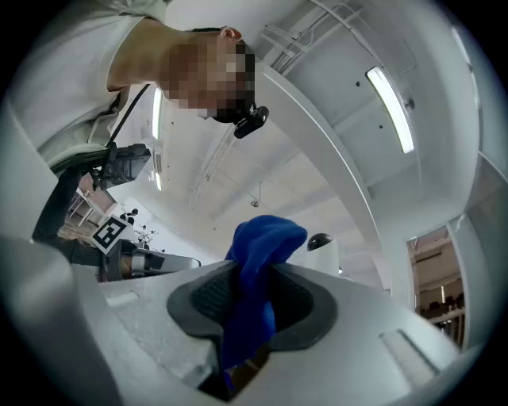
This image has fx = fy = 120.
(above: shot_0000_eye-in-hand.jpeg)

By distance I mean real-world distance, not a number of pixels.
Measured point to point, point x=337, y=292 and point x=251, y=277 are 7 centimeters apart.
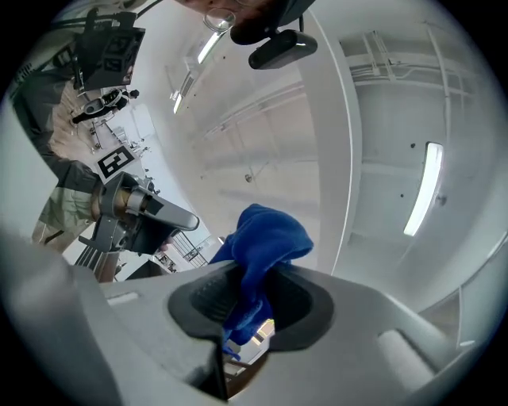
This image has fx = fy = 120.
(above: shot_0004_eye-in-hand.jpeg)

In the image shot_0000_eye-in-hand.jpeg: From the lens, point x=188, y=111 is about 212 centimeters away.
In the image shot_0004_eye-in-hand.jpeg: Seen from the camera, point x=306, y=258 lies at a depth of 355 centimeters.
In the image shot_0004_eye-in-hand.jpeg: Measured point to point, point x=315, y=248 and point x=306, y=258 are 69 centimeters apart.
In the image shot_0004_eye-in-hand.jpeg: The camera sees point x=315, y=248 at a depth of 312 centimeters.
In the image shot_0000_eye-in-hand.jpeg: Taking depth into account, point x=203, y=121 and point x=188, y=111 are 46 centimeters apart.
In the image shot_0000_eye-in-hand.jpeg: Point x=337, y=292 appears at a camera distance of 5 centimeters.
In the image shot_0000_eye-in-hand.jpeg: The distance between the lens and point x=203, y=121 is 225 centimeters.
